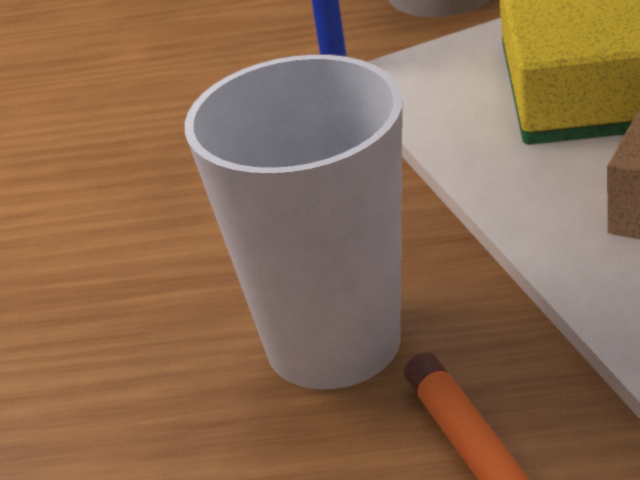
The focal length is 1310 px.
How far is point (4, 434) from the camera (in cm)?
48.8
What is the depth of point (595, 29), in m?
0.57
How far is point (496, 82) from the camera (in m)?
0.62
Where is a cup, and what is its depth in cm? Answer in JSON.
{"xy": [312, 215], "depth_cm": 42.5}
